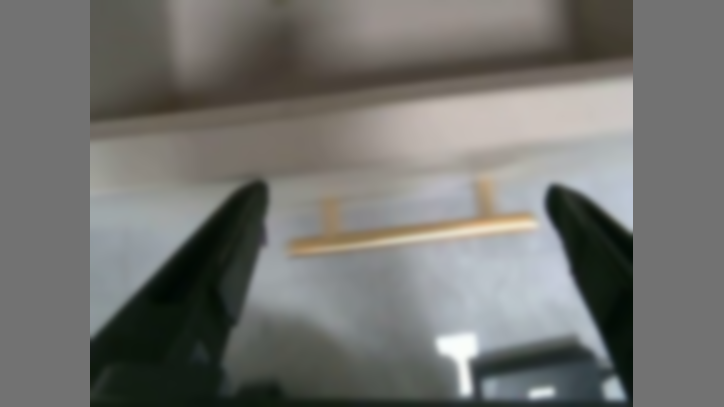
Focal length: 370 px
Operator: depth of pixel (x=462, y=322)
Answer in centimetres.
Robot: Around 28.7 cm
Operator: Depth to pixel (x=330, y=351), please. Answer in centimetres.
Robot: Around 29.6 cm
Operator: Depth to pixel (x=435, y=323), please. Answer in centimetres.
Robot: Around 28.9 cm
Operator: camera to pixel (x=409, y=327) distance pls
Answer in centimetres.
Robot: Around 29.2 cm
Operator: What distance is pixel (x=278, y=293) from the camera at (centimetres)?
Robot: Around 30.1 cm
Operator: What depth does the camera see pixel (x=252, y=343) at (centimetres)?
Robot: Around 30.0 cm
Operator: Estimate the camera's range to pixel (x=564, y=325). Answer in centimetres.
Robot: Around 28.0 cm
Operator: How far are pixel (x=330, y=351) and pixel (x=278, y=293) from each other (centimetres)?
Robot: Around 6.2 cm
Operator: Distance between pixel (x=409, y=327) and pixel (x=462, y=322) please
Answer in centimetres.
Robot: Around 4.2 cm
